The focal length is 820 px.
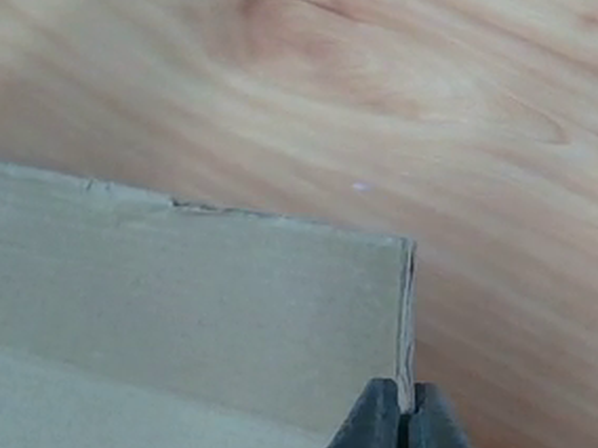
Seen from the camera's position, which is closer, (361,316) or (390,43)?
(361,316)

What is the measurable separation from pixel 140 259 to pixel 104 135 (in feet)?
0.54

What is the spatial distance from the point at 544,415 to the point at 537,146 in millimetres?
103

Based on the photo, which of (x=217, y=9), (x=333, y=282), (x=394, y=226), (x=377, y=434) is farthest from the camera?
(x=217, y=9)

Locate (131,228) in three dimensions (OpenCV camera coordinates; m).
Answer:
(-0.039, 0.001, 0.204)

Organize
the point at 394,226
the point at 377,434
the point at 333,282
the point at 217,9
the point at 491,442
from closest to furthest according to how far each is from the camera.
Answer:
the point at 377,434
the point at 333,282
the point at 491,442
the point at 394,226
the point at 217,9

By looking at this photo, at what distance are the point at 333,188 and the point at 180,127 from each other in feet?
0.24

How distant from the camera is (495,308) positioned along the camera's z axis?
11.31 inches

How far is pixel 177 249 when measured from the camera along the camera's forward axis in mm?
201

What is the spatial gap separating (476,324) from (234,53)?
0.16 metres

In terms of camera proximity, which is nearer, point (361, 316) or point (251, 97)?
point (361, 316)

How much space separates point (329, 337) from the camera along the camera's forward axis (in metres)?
0.19

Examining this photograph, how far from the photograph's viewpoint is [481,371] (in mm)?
280

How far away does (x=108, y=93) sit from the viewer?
1.211 ft

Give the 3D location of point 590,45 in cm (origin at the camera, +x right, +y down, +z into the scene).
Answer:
(11.5, -7.1, 31.7)

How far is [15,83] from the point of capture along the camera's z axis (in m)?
0.38

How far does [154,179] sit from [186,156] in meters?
0.02

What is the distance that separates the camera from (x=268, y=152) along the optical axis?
337 millimetres

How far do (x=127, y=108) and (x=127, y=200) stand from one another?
0.17 m

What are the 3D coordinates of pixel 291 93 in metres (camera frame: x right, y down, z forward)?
(-0.002, -0.053, 0.344)

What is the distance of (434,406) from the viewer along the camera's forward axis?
0.416ft

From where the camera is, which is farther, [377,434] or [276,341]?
[276,341]

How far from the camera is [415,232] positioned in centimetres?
30.7
